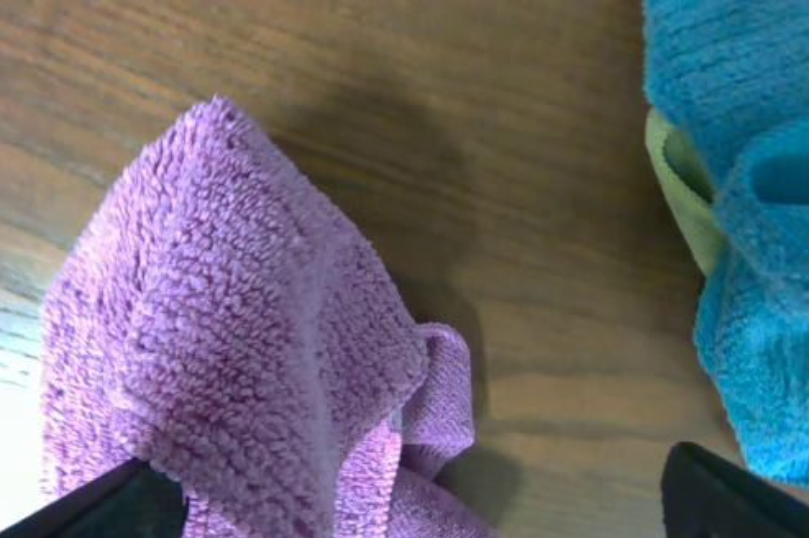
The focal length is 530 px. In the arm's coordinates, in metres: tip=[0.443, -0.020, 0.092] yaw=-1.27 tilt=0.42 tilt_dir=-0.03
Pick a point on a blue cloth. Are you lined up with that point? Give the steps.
Blue cloth: pixel (796, 82)
Spot straight below the gripper: (385, 407)
Gap right in the picture ≈ 0.122 m
Gap up in the picture ≈ 0.097 m
Picture right, in the arm's axes = (cos(yaw), sin(yaw)) = (cos(-1.27), sin(-1.27)) = (0.296, -0.955)
Picture up, in the arm's axes = (-sin(yaw), cos(yaw)) = (0.955, 0.296)
Move = gap right * picture right + gap up * picture up = 0.122 * (0.296, -0.955) + 0.097 * (0.955, 0.296) = (0.129, -0.088) m
Target = tip + move = (0.443, -0.020) + (0.129, -0.088) = (0.572, -0.108) m
Length of the move = sqrt(0.129^2 + (-0.088)^2) = 0.156 m
Lined up (within 0.02 m)? 0.156 >= 0.02, so no
